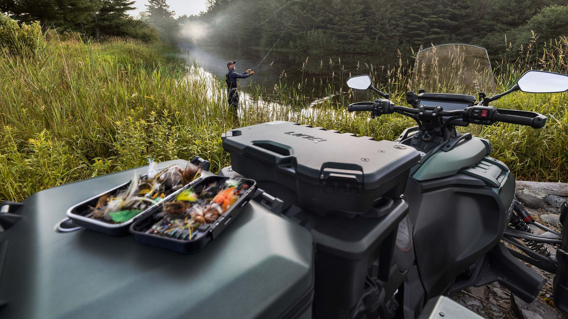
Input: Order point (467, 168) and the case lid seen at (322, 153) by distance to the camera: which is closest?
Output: the case lid seen at (322, 153)
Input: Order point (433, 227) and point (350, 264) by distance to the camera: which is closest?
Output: point (350, 264)
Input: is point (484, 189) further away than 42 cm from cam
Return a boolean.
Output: true
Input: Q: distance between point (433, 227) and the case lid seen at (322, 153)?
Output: 54.7 cm
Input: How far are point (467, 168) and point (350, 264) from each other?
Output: 63.1 cm
